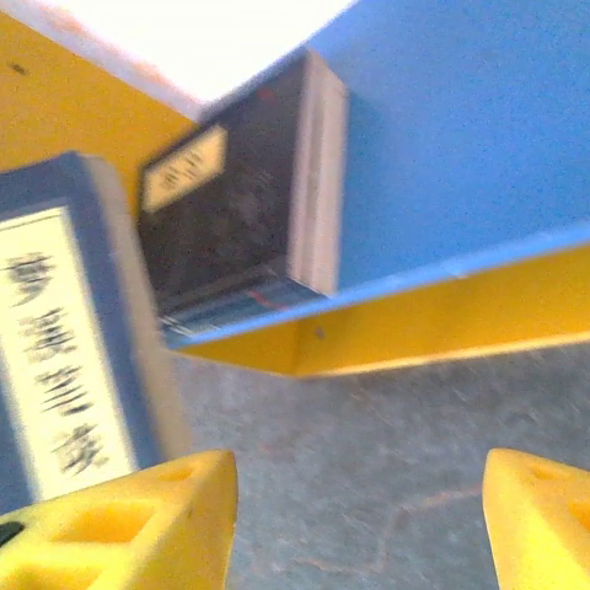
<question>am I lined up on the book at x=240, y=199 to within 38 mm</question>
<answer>no</answer>
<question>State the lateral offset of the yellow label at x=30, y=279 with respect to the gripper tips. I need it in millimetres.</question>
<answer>left: 102 mm</answer>
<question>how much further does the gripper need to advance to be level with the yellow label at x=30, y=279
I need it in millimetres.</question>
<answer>65 mm</answer>
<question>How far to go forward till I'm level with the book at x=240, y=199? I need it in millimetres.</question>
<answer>188 mm</answer>
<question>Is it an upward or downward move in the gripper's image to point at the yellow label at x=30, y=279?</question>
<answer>up</answer>
